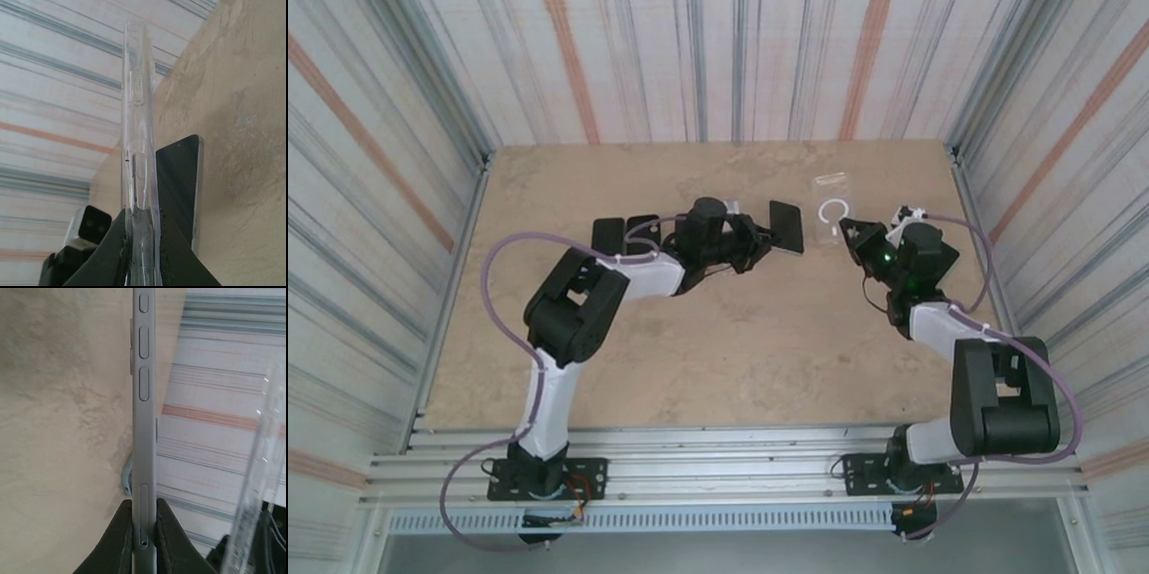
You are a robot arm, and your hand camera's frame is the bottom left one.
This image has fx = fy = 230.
(1) Let me know the depth of the slim grey metal-edged phone at <144, 406>. (Unit: mm)
Solution: Approx. 78 millimetres
(2) Could you tell me how far apart the slim grey metal-edged phone at <144, 406> and the spot at pixel <12, 344> really are? (Unit: mm)
Solution: Approx. 103 millimetres
(3) When you look at this photo, can you tell me which of the two, the spot at pixel <190, 444> or the spot at pixel <12, 344>, is positioned farther away from the camera that took it?
Solution: The spot at pixel <190, 444>
(4) Out of the spot at pixel <249, 427> and the spot at pixel <28, 314>, which one is the farther away?
Solution: The spot at pixel <249, 427>
(5) How far off is the spot at pixel <63, 517> from the spot at pixel <28, 314>? (Unit: mm)
Solution: Approx. 180 millimetres
